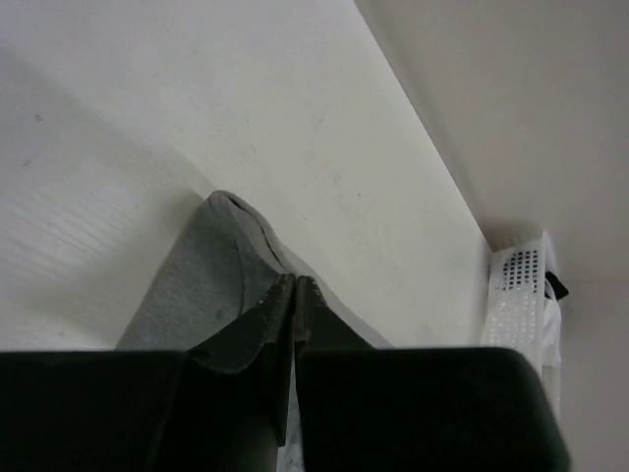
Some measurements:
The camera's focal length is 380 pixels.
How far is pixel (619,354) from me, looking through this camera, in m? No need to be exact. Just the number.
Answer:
0.76
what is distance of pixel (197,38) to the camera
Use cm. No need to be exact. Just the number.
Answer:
27
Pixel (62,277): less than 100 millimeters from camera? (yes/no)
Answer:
no
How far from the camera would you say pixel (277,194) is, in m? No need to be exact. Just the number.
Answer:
0.32
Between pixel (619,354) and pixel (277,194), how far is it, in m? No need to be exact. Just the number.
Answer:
0.84
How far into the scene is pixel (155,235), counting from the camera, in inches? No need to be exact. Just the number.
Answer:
9
